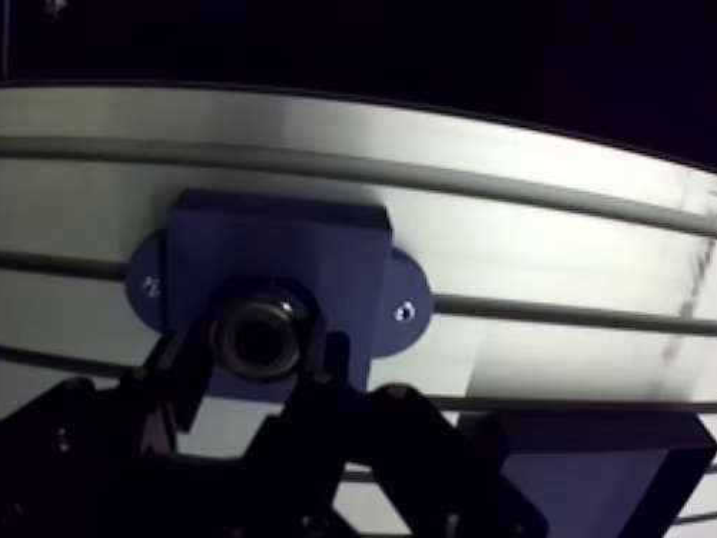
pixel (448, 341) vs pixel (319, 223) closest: pixel (319, 223)
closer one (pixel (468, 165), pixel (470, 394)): pixel (468, 165)
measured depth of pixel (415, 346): 22.6 centimetres
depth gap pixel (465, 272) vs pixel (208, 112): 3.0 centimetres
